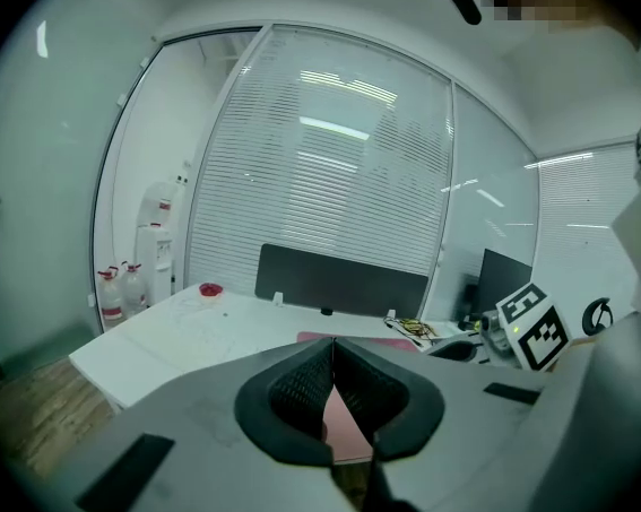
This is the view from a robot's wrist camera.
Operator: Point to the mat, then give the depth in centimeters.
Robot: (389, 340), 57.5 centimeters
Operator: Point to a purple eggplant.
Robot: I don't see a purple eggplant.
